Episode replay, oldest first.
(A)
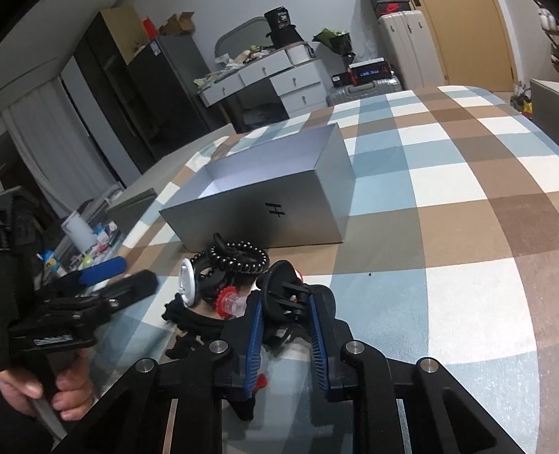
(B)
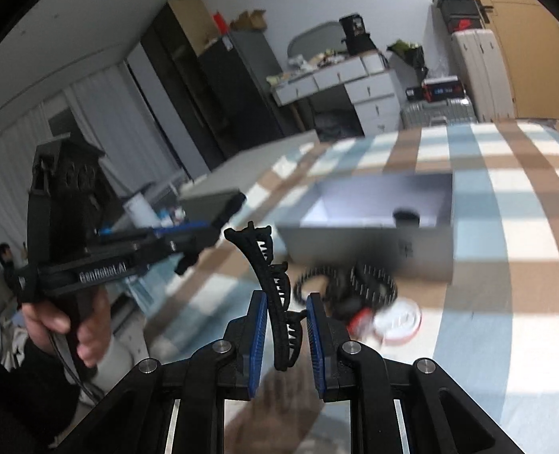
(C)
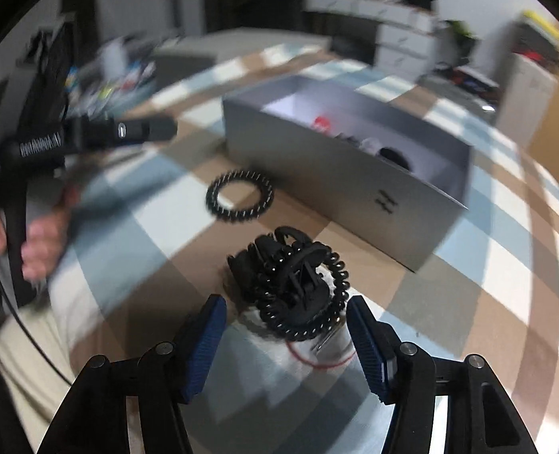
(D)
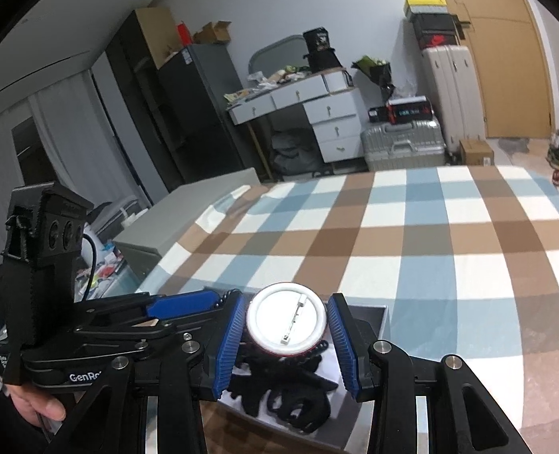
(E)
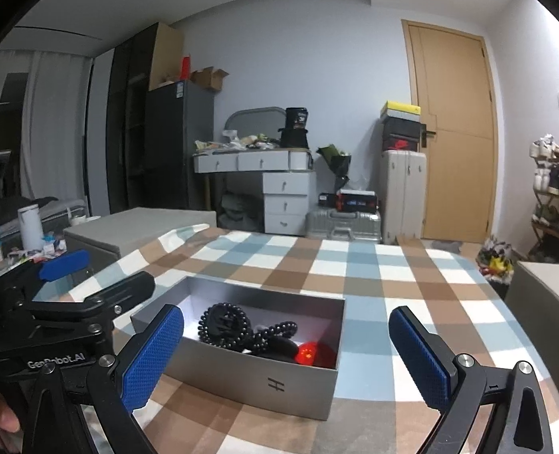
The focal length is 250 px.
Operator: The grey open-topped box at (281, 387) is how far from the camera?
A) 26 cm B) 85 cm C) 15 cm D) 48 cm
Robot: C
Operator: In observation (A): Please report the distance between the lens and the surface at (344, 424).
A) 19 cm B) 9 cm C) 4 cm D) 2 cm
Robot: B
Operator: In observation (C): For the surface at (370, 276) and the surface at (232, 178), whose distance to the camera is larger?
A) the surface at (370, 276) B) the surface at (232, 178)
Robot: B
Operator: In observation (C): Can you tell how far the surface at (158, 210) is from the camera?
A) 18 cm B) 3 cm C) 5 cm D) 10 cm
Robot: A
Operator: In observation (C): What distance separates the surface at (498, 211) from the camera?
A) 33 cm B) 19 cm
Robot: B
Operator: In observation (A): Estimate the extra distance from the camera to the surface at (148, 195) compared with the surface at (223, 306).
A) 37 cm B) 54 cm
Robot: A
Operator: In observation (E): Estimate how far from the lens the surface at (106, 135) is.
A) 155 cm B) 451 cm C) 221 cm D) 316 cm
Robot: C
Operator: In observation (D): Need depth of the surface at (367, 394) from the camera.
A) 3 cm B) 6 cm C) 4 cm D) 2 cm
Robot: B
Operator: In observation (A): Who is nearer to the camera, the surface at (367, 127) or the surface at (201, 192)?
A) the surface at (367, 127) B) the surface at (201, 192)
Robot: B
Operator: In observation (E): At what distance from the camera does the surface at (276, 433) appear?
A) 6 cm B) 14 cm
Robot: B
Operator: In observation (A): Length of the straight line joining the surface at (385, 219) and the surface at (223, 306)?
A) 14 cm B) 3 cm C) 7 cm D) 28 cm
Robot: A
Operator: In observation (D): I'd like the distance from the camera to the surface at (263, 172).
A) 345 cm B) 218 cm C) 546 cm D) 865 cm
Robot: B
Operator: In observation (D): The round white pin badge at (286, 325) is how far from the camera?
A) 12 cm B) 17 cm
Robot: A
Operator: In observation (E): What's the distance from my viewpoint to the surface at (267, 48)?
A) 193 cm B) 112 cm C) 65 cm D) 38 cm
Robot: A
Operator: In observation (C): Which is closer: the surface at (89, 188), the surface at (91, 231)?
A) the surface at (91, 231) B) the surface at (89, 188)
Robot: A
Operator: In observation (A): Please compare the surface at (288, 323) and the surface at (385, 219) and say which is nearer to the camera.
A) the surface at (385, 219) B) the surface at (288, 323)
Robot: B
